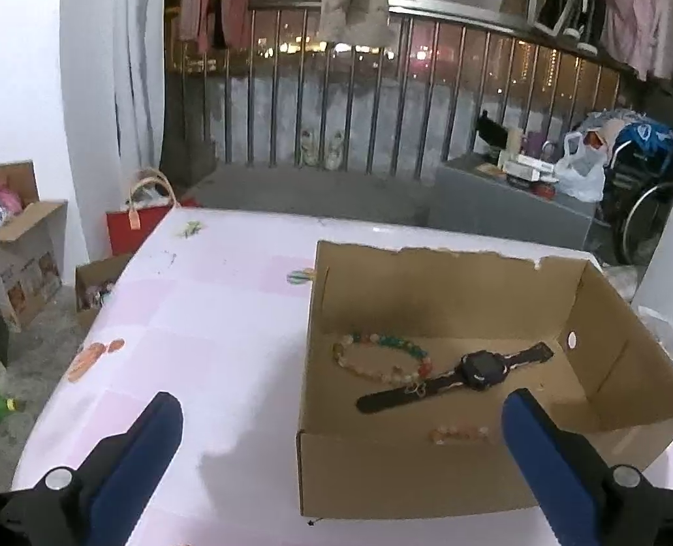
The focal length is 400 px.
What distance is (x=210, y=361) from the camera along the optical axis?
38.1cm

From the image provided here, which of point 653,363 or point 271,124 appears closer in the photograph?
point 653,363

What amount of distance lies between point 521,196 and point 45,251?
5.174 ft

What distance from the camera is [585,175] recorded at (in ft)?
3.77

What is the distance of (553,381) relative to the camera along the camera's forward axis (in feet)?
1.22

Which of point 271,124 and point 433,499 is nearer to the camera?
point 433,499

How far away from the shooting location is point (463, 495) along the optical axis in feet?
0.74

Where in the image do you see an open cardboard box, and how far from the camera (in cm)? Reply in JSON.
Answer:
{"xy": [476, 479], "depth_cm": 21.3}

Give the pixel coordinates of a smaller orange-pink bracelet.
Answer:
[463, 433]

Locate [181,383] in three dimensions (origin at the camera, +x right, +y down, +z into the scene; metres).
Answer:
(-0.149, 0.104, 0.353)

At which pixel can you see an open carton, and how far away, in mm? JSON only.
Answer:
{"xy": [15, 255], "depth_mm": 950}

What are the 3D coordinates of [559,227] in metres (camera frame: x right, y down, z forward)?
(0.679, -0.145, 1.088)

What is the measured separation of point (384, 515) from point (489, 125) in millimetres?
1733

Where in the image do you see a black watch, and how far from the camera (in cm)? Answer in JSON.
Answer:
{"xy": [463, 377], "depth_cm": 36.9}

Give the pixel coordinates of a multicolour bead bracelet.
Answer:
[382,356]

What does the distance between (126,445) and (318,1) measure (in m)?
2.33

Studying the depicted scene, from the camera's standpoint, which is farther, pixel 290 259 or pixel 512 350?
pixel 290 259

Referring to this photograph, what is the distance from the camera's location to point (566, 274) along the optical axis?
15.16 inches

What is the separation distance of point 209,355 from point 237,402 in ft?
0.23

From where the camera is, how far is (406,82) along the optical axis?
2084mm

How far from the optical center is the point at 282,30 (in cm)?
196.0

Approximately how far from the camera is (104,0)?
2.907 ft

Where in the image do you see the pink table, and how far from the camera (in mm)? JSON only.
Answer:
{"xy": [235, 338], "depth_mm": 413}
